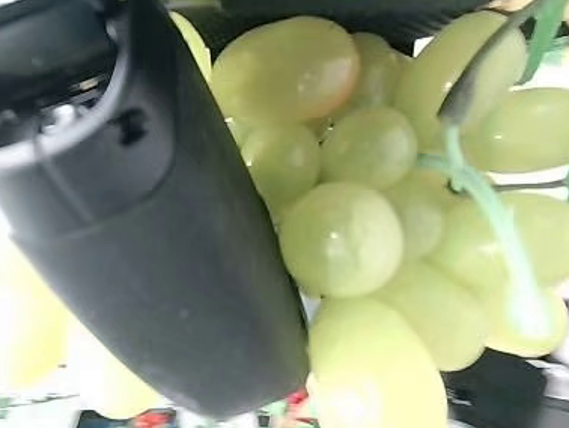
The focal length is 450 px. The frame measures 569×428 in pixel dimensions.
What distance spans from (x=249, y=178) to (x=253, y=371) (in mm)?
38

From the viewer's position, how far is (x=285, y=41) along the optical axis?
90 millimetres

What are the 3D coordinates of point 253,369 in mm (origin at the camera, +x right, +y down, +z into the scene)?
(-6, 29, 87)

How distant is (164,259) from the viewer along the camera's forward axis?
2.47 inches

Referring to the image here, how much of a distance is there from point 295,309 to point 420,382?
28 millimetres

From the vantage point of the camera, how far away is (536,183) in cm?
11.7

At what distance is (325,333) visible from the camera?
3.67 inches

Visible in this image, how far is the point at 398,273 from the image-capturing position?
10.7 centimetres

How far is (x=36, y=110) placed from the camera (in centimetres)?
5.3

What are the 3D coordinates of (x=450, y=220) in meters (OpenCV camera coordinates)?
(0.038, 0.001, 0.108)

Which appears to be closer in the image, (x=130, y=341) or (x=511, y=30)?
(x=130, y=341)

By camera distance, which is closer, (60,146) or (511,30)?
(60,146)

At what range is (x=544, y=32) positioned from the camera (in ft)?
0.427

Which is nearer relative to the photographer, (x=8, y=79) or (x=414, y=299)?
(x=8, y=79)

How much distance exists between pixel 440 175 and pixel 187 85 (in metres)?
0.069

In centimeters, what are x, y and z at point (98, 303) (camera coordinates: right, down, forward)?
(-2.7, 1.3, 6.4)

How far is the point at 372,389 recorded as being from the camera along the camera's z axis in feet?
0.290

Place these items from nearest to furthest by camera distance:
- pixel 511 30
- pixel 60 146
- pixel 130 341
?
pixel 60 146, pixel 130 341, pixel 511 30

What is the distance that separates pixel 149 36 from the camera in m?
0.052

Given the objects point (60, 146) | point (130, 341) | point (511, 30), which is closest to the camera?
point (60, 146)

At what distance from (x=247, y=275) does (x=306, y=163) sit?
32 mm

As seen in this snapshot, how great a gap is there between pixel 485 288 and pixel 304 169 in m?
0.051

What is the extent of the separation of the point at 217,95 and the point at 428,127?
49 mm
